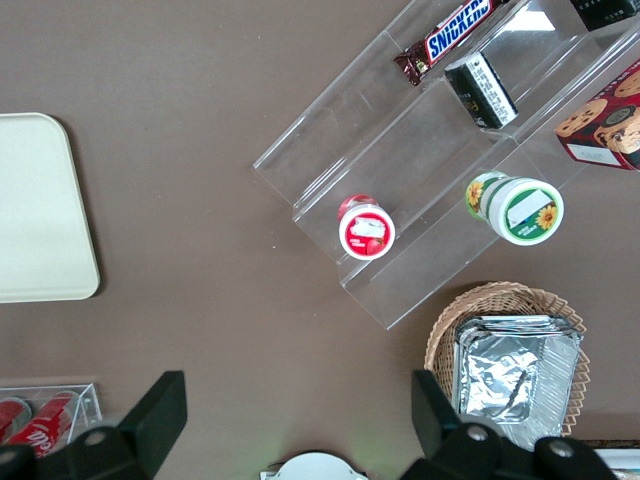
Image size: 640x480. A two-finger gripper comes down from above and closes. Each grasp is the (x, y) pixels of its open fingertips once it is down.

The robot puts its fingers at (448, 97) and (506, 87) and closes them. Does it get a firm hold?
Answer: Yes

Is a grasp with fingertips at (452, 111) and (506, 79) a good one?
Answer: Yes

